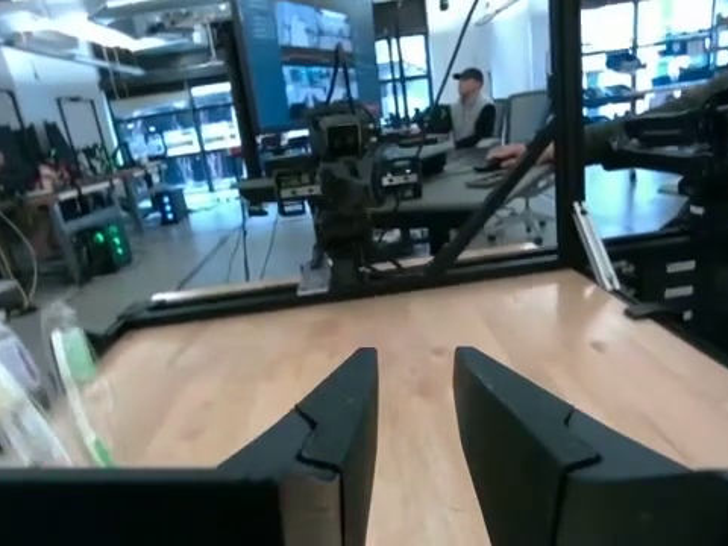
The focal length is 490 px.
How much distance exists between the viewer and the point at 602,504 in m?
0.050

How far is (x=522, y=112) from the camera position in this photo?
12.340 feet

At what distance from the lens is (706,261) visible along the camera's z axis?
30.68 inches

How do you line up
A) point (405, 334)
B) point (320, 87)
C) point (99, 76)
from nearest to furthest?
point (405, 334) → point (320, 87) → point (99, 76)

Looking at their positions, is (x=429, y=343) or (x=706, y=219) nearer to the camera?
(x=429, y=343)

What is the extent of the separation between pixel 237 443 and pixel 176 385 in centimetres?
16.7

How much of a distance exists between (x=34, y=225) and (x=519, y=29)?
4814 mm

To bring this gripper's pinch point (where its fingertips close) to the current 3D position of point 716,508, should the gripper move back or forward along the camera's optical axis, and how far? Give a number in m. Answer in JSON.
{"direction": "back", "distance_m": 0.073}

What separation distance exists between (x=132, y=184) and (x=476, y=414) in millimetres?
5813

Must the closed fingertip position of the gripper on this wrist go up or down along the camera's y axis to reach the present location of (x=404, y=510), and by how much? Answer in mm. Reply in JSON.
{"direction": "down", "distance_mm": 151}

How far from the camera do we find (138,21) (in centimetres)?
516.6

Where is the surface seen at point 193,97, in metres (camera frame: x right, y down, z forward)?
(-1.806, -1.852, 5.202)

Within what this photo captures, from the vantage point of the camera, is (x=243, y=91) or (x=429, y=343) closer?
(x=429, y=343)

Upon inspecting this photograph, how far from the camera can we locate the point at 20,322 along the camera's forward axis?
376.9 cm

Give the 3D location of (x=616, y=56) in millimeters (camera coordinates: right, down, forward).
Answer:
(2102, -1800, 4067)

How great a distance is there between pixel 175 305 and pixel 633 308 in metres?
0.689

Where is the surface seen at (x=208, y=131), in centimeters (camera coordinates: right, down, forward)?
(-166.1, -151.4, 525.6)

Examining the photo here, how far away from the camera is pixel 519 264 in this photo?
0.780 meters

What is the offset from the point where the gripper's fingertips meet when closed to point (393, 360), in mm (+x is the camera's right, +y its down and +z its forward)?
(24, 81, 461)

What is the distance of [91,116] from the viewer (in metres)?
5.198

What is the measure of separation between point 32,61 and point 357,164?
228.56 inches

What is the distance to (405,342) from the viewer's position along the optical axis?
2.000 feet

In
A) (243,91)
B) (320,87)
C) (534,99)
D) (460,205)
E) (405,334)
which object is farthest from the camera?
(534,99)

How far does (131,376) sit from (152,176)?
5.186 metres

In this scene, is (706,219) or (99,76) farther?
(99,76)

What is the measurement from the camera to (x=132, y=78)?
518.9cm

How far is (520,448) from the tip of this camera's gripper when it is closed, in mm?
42
